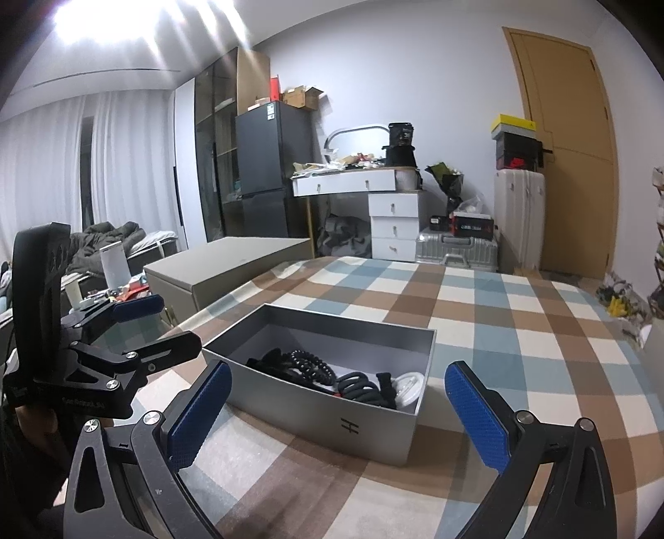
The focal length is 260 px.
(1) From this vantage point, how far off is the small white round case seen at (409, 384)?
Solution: approximately 206 millimeters
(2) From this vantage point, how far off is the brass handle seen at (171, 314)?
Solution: approximately 552 millimeters
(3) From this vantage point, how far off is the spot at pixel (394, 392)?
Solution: approximately 203 millimeters
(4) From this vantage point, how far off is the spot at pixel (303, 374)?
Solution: approximately 214 millimeters
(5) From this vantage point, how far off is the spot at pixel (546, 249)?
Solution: approximately 1519 millimeters
